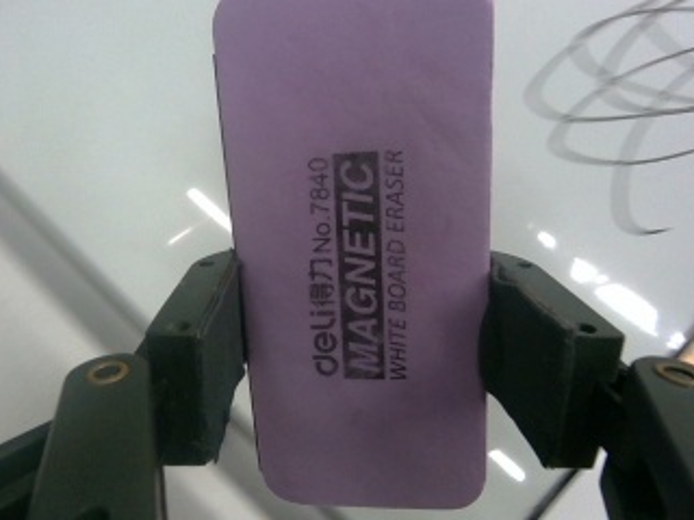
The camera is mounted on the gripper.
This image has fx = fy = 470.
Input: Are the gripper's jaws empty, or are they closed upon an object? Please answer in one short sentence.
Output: The jaws are closed upon an object.
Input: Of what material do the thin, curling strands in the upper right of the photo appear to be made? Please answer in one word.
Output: Wire
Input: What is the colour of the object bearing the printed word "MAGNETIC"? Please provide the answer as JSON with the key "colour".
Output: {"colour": "purple"}
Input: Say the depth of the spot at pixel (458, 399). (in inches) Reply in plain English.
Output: The spot at pixel (458, 399) lies at roughly 3.7 inches from the camera.
